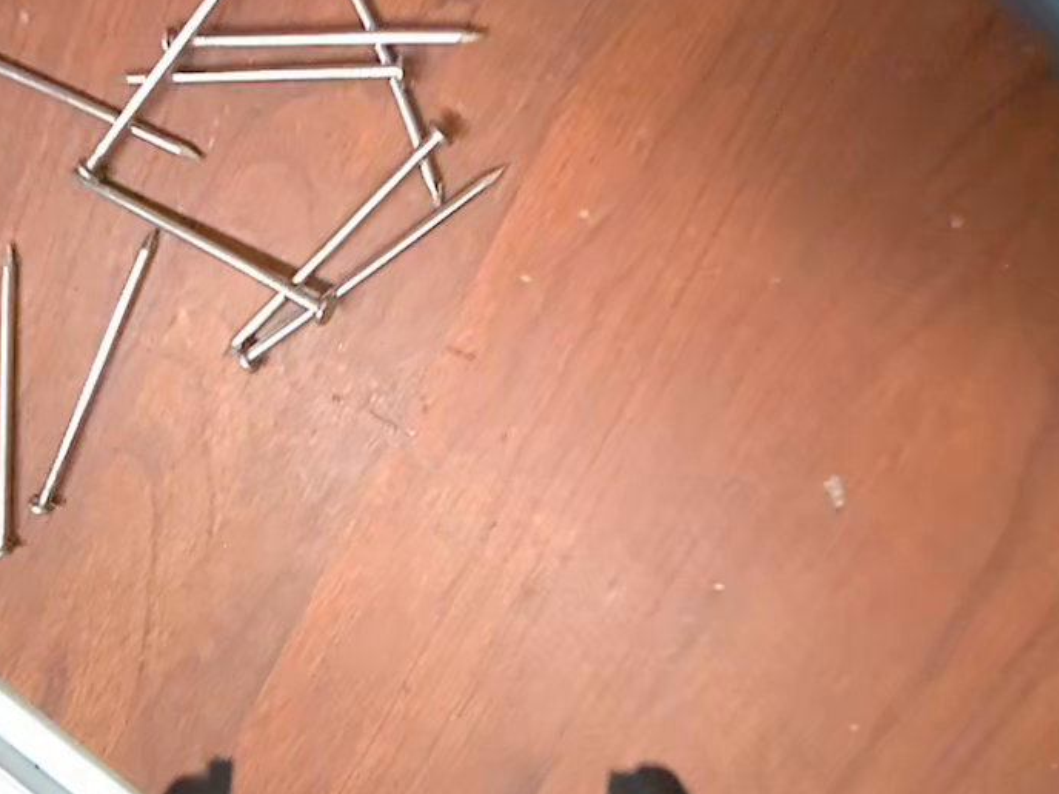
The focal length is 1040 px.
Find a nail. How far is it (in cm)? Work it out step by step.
Position in the image: (42, 499)
Endpoints: (39, 512), (158, 230)
Apparent size = √((158 − 39)² + (512 − 230)²) = 306 px
True size ≈ 7.3 cm
Distance = focal length × true size / apparent size = 1040 × 7.3 / 306 = 24.8 cm
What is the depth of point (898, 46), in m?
0.200
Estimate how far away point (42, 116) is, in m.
0.245
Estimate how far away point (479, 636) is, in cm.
23.5
